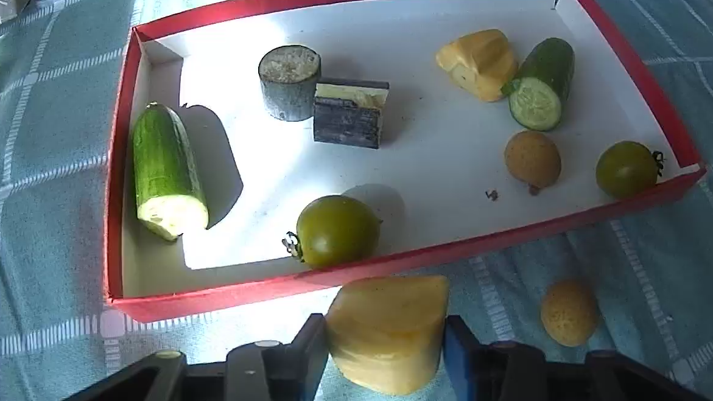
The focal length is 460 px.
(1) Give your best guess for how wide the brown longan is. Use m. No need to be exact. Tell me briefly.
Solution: Around 0.03 meters, I'd say.
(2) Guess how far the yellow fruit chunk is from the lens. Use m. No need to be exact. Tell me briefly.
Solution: About 0.13 meters from the camera.
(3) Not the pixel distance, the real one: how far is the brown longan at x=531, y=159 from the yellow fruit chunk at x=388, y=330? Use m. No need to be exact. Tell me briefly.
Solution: Straight line: 0.13 meters.
